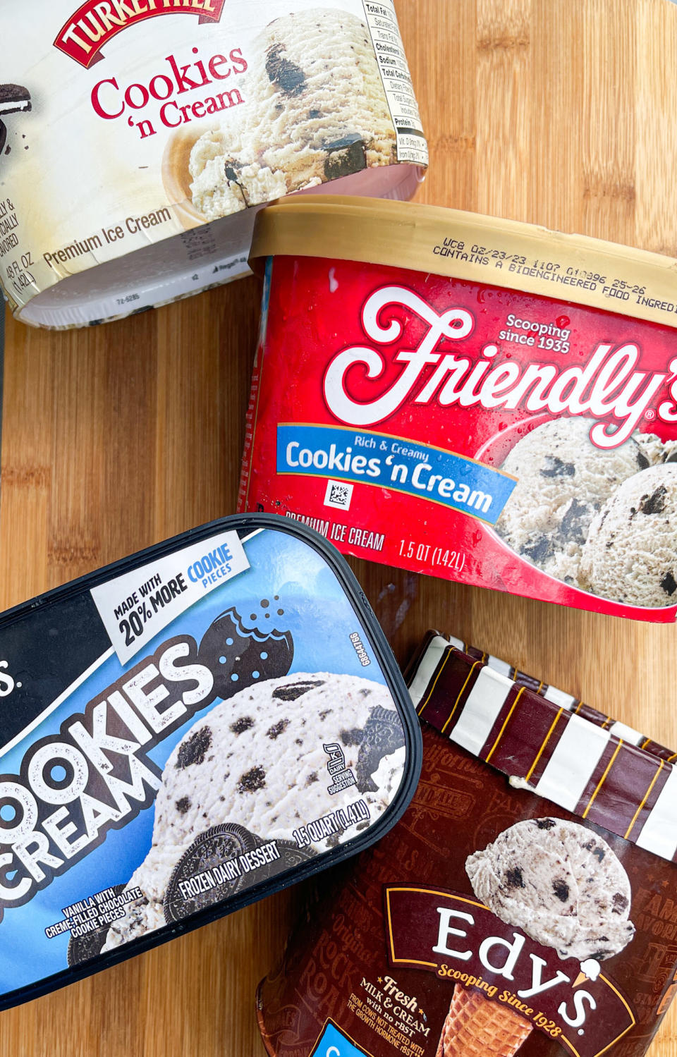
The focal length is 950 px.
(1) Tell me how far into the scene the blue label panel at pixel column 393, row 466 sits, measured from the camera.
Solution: Close to 34.2 cm.
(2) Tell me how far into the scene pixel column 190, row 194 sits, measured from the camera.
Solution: Close to 32.7 cm.
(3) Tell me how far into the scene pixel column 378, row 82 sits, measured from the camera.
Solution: Close to 33.8 cm.
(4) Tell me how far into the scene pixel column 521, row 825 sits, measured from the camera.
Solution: Close to 36.1 cm.
